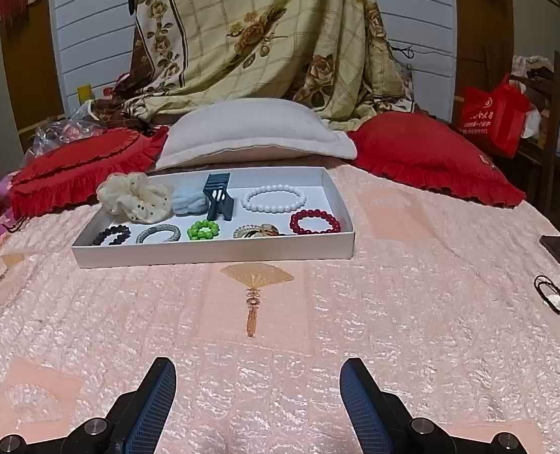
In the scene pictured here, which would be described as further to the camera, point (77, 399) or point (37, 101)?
point (37, 101)

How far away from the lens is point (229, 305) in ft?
0.920

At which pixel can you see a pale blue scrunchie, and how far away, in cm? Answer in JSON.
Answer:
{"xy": [189, 199], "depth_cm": 41.9}

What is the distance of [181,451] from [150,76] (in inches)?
48.25

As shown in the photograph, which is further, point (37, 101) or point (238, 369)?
point (37, 101)

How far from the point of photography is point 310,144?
0.563 m

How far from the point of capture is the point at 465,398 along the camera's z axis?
186 millimetres

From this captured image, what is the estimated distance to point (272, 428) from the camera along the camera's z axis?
0.176 metres

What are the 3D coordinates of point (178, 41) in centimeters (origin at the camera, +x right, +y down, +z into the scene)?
(-35.9, -73.1, 100.8)

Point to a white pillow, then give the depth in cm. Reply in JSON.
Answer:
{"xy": [255, 131], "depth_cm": 57.1}

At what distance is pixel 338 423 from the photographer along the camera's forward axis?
0.178m

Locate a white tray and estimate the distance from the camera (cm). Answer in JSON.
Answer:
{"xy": [210, 253], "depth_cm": 33.3}

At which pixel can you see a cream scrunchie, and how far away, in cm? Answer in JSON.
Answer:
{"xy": [135, 197], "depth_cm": 41.9}

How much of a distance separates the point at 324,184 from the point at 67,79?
1348 millimetres

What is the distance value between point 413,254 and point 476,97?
1230mm

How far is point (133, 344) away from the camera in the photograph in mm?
235

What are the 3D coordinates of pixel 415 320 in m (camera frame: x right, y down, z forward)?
(0.126, 0.081, 0.260)

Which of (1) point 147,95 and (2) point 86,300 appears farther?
(1) point 147,95

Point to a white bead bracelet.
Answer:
(273, 199)

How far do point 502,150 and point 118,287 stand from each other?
4.064 ft

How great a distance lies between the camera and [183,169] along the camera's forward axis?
604mm

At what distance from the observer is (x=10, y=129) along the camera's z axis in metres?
1.127
